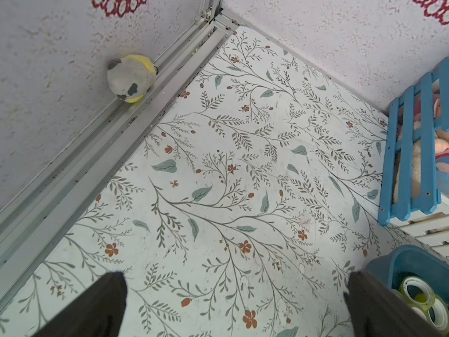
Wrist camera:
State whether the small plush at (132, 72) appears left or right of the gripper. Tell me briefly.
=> Measured against the claw, the small plush at (132, 72) lies left.
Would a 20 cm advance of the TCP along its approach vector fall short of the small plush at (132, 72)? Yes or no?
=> Yes
